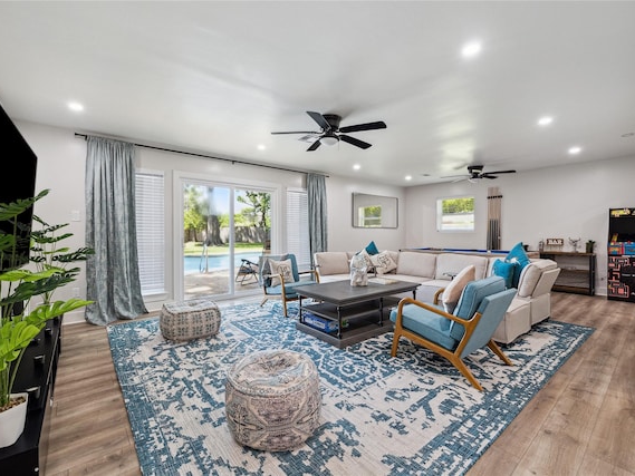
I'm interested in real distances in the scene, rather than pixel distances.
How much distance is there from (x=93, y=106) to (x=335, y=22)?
2826 mm

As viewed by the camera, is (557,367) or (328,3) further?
(557,367)

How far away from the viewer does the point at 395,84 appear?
9.46ft

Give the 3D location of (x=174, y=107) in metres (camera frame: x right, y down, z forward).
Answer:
(-1.59, -1.44, 3.31)

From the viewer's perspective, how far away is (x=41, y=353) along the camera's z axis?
6.43ft

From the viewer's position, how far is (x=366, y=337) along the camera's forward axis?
11.1 ft

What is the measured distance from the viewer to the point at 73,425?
191cm

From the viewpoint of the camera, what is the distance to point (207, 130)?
4.06 meters

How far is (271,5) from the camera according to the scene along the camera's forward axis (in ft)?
6.10

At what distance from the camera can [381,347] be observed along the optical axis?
3176mm

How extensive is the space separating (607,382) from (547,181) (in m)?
5.39

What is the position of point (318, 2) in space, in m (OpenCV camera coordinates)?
(0.00, -1.44, 1.86)

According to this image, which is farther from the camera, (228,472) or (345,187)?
(345,187)

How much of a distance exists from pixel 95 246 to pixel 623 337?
6570 millimetres

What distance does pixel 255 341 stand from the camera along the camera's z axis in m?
3.34

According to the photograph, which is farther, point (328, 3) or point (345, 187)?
point (345, 187)

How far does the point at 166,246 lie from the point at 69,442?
10.8 ft

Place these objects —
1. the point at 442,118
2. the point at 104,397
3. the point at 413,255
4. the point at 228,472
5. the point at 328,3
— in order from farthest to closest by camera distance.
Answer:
the point at 413,255 > the point at 442,118 > the point at 104,397 > the point at 328,3 > the point at 228,472

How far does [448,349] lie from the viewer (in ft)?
8.27

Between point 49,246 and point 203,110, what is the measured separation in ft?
8.82

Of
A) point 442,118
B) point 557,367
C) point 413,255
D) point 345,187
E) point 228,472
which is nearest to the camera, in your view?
point 228,472

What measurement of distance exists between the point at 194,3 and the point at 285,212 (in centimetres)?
449

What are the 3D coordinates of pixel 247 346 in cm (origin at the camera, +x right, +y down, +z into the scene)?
(-75, 115, 320)
